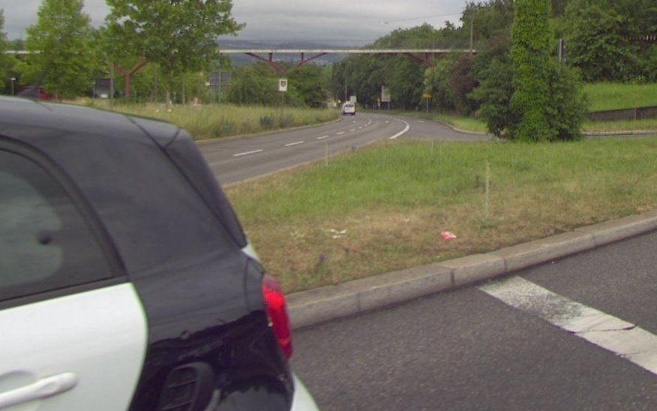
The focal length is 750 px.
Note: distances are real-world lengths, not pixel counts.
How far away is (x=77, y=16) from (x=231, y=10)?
4274 centimetres

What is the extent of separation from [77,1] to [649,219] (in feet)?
252

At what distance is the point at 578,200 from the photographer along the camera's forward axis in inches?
362

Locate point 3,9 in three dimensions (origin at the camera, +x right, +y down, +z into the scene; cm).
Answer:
(-2484, -1446, 5751)

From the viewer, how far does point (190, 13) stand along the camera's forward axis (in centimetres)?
3511

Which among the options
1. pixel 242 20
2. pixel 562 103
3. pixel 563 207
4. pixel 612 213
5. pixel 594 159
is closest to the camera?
pixel 612 213

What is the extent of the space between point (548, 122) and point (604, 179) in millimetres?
12190

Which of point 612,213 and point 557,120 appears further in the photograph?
point 557,120

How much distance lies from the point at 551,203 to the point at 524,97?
14.1m

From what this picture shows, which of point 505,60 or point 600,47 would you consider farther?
point 600,47

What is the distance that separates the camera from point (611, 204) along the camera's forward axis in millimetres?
8825

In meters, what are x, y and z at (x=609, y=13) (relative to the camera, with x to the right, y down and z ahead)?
(16.41, -10.68, 41.62)

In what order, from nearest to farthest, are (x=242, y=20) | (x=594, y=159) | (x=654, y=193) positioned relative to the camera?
(x=654, y=193)
(x=594, y=159)
(x=242, y=20)

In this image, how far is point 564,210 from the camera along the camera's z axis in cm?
855

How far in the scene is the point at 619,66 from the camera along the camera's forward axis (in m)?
42.5

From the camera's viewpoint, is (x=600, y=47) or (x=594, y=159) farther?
(x=600, y=47)

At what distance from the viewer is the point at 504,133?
2447 cm

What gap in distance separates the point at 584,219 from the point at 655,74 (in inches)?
1493

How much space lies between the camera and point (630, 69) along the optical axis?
137ft

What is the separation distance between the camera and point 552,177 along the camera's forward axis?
11.5 metres

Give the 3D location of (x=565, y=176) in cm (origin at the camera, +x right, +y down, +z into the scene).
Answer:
(375, -44, 1162)

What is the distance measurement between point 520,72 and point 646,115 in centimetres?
1438

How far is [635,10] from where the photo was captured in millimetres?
42055
